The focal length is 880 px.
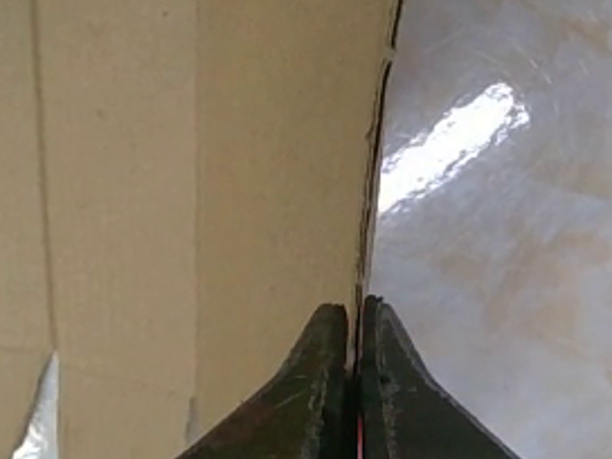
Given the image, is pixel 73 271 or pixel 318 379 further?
pixel 73 271

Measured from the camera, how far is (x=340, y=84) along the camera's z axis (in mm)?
239

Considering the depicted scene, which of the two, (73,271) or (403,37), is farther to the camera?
(73,271)

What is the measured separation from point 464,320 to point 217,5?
0.118 meters

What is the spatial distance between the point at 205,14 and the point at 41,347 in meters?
0.115

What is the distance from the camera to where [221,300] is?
0.266 metres

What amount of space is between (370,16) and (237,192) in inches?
2.44

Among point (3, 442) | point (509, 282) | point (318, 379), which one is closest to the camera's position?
point (318, 379)

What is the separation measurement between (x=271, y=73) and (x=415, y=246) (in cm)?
6.6

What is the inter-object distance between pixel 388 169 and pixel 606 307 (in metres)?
0.080

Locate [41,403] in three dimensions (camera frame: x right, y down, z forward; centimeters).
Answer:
(-8.2, 5.4, 28.4)

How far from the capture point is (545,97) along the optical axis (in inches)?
9.45

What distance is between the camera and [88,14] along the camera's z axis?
0.237 meters

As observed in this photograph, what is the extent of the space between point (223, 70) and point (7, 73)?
0.059m

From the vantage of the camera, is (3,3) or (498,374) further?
(498,374)

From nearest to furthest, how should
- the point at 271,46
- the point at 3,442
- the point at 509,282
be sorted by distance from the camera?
the point at 271,46
the point at 509,282
the point at 3,442

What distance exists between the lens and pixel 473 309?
0.872 feet

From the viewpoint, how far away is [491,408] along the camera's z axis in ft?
0.914

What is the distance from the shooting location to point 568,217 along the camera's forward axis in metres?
0.253

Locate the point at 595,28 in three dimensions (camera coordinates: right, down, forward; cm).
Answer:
(7.8, -5.5, 23.2)

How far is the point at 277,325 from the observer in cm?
26.7

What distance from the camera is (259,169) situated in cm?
25.0

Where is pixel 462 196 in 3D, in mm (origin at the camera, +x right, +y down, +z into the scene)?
(45, -10, 253)
